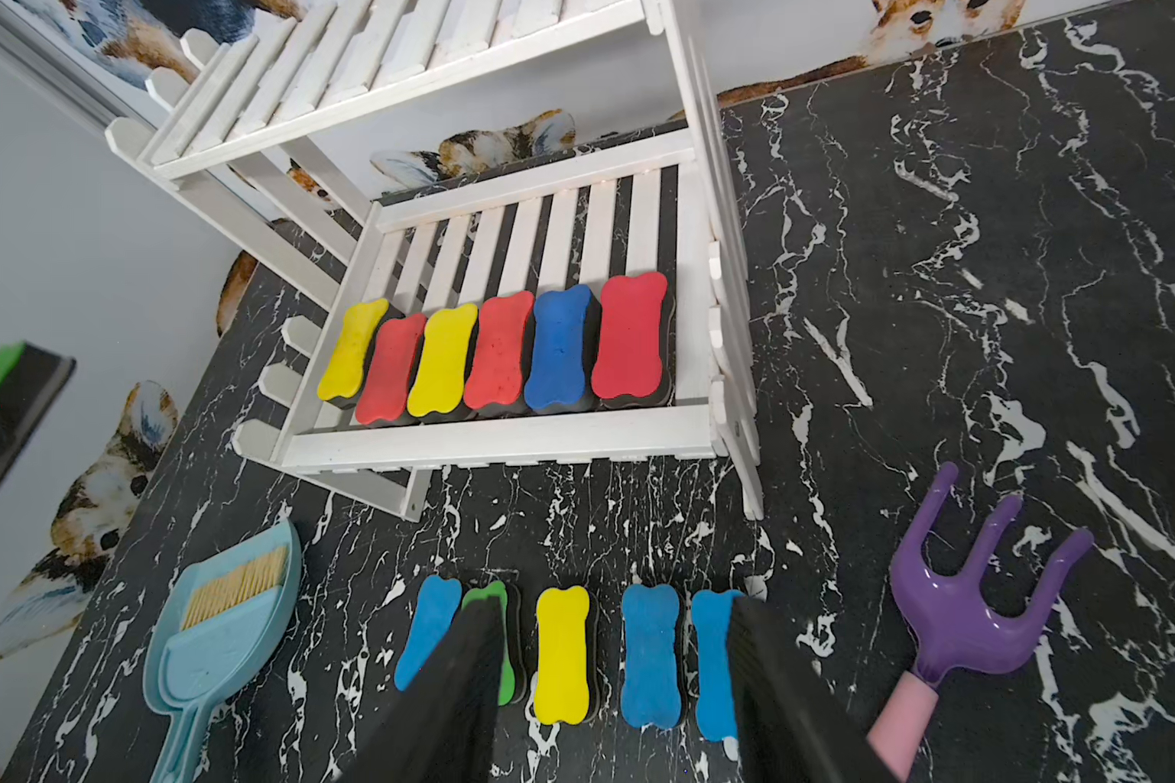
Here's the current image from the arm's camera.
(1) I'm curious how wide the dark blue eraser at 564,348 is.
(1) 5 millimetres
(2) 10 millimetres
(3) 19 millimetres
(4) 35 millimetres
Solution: (4)
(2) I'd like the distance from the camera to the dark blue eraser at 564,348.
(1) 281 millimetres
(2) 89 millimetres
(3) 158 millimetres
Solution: (1)
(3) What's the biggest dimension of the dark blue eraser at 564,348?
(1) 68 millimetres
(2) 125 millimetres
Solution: (1)
